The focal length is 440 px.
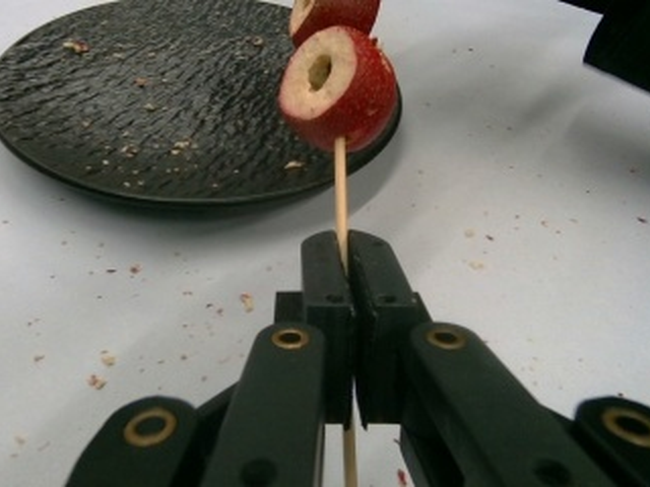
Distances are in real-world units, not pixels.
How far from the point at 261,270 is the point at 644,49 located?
0.209 m

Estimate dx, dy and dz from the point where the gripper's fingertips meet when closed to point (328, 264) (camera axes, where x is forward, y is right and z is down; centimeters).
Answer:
(-2.4, -0.2, -0.3)

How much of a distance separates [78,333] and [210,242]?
0.198 ft

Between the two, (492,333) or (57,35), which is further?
(57,35)

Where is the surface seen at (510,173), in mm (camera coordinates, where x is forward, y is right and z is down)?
(245, 100, -38)

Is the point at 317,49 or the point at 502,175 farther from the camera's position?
the point at 502,175

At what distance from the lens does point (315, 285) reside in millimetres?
83

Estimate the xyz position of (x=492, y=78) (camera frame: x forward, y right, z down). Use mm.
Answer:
(321, 119, -118)

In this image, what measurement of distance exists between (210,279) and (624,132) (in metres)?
0.277

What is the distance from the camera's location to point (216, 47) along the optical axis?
27.1cm

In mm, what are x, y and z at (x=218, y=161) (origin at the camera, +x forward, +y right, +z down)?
(198, -49, -37)

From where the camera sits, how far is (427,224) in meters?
0.209

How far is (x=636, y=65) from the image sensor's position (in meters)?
0.224

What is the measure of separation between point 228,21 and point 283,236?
17.9 cm

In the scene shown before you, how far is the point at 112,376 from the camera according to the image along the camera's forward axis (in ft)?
0.458

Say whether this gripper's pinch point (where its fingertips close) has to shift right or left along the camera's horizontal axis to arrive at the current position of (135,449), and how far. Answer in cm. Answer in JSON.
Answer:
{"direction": "left", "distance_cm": 2.5}

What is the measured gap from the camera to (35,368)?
13.7 centimetres

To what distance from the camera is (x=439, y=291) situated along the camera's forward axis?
184mm

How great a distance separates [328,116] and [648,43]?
20.0cm

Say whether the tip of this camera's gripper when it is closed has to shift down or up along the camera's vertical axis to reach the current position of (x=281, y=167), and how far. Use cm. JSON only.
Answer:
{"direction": "up", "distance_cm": 4.2}

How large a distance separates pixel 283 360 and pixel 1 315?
0.442 ft

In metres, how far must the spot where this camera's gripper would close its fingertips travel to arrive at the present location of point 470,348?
0.050

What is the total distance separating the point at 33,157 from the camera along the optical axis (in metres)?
0.168

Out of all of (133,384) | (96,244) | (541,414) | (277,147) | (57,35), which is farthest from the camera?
(57,35)

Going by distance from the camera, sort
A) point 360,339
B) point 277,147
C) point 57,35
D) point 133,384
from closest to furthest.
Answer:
1. point 360,339
2. point 133,384
3. point 277,147
4. point 57,35

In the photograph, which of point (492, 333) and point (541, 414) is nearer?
point (541, 414)

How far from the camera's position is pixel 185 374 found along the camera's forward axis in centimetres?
14.5
